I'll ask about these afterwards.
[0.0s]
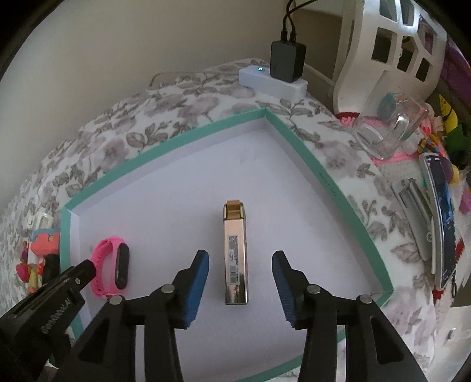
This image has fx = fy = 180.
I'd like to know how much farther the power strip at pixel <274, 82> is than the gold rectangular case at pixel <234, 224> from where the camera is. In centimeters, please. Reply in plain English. The depth of the power strip at pixel <274, 82> minus the depth of the gold rectangular case at pixel <234, 224> comes out to 9 cm.
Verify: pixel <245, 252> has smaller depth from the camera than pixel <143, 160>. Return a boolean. True
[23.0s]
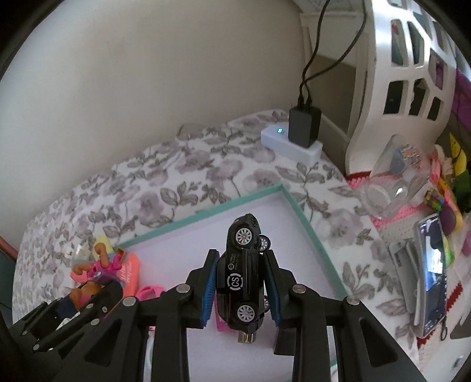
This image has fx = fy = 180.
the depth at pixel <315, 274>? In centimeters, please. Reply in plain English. Along the camera's viewing axis, pixel <315, 274> is 19 cm out.
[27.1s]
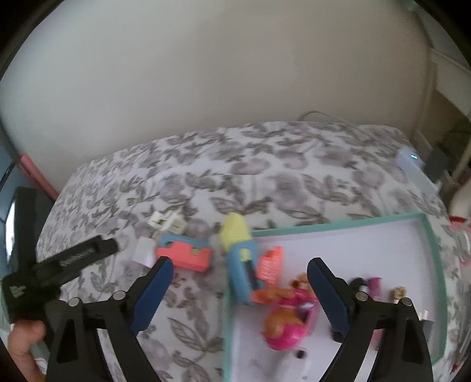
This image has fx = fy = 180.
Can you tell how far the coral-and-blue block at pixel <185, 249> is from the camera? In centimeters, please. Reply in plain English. Judging by eye, the coral-and-blue block at pixel <185, 249> is 22 cm from the camera.
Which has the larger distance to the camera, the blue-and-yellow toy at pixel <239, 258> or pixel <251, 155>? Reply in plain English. Between pixel <251, 155> and the blue-and-yellow toy at pixel <239, 258>, the one that lies farther from the camera is pixel <251, 155>.
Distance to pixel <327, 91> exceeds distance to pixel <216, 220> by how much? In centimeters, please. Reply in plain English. The range offset of pixel <327, 91> beyond pixel <216, 220> is 5 cm.
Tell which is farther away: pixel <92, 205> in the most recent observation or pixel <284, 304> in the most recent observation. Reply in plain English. Of pixel <92, 205> in the most recent observation and pixel <284, 304> in the most recent observation, the more remote from the camera is pixel <92, 205> in the most recent observation.
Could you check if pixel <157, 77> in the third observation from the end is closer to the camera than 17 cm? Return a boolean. False
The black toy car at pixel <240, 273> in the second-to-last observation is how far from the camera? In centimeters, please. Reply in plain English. The depth at the black toy car at pixel <240, 273> in the second-to-last observation is 9 cm.
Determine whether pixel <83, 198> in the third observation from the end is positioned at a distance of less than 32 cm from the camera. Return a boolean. True
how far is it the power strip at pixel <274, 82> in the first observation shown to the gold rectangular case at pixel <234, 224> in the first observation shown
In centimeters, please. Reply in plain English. The gold rectangular case at pixel <234, 224> in the first observation shown lies at a distance from the power strip at pixel <274, 82> in the first observation shown of about 24 cm.
